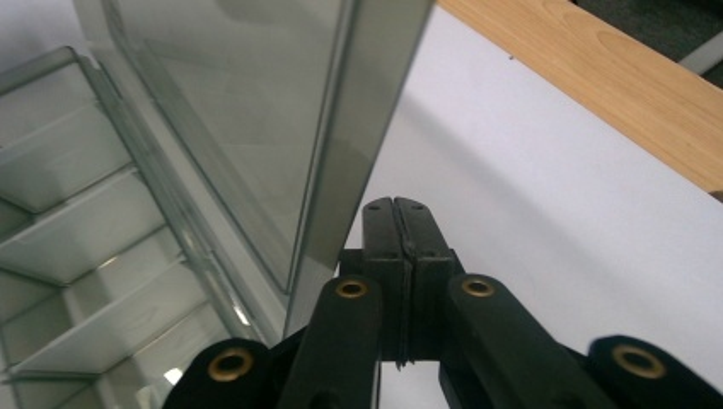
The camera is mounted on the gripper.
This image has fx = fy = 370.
Q: Say the depth of pixel (x=526, y=115). Answer in cm. Return JSON.
A: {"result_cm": 21.0}
Q: Depth reading at pixel (x=137, y=251) (cm)? Return JSON.
A: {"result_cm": 18.0}
Q: distance from camera to pixel (x=556, y=365) (cm)? Return JSON.
A: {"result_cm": 5.2}
Q: Which one is farther, camera-wise: pixel (x=694, y=183) or pixel (x=693, y=302)? Return JSON.
A: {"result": "pixel (x=694, y=183)"}
